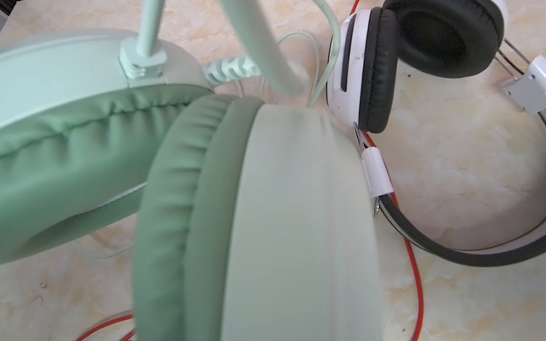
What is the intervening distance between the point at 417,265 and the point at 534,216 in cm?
9.8

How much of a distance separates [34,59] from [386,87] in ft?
0.645

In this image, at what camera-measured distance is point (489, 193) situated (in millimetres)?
239

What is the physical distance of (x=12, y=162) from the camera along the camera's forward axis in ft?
0.291

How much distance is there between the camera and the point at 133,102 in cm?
9.6

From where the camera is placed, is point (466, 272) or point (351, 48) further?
point (466, 272)

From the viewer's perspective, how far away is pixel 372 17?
206mm

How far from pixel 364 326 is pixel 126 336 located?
296 millimetres

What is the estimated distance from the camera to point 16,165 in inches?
3.50

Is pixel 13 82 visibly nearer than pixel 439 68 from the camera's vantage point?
Yes

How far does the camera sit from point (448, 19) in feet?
0.674

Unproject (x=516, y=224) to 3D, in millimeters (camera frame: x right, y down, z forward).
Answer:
(193, 39, 228)

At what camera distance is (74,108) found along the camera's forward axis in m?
0.089

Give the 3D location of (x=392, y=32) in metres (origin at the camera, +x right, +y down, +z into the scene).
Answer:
(0.088, -0.096, 0.199)

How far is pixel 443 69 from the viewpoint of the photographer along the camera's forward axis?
0.261 meters

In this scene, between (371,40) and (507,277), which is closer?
(371,40)

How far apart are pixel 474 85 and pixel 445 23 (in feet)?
0.264

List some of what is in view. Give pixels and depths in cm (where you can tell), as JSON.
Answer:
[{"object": "mint-green headset", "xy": [265, 245]}, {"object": "white-and-black headset", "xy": [444, 30], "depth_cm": 22.8}]
